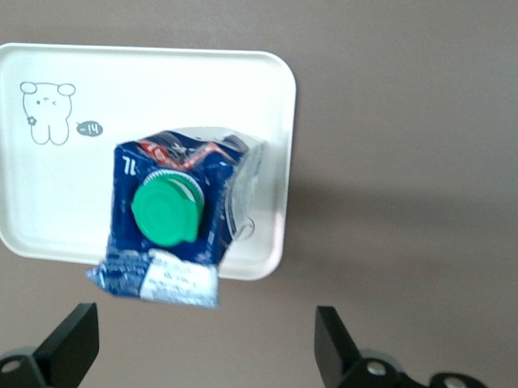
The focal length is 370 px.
The green cap at (x=168, y=202) is the goal; which way does the tray at (x=104, y=97) move relative to the camera: farther or closer? Answer: closer
Is the green cap at (x=168, y=202) narrower than 2 inches or not? Write 1 for yes and 0 for no. Answer: 1
In the image, should the green cap at (x=168, y=202) move up or down to reach the tray at (x=104, y=97)? Answer: up
